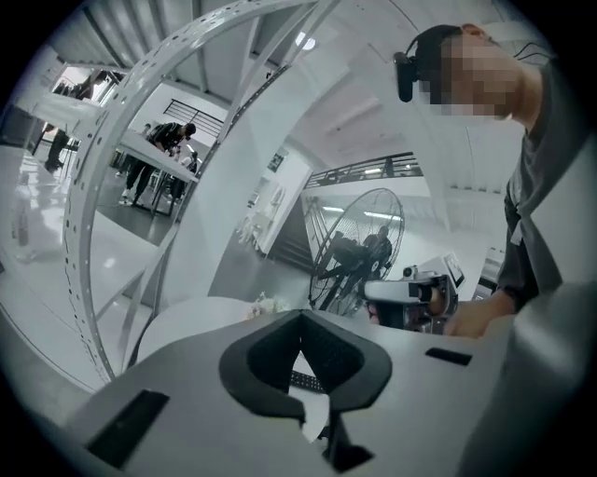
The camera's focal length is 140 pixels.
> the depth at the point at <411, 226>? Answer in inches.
~110.1 inches
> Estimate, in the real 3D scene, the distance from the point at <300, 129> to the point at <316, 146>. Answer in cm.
~86.8 centimeters
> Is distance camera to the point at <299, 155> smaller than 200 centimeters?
no
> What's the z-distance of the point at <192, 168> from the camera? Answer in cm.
~301.9 centimeters
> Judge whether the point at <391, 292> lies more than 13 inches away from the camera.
no
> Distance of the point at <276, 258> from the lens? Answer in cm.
~291.8 centimeters
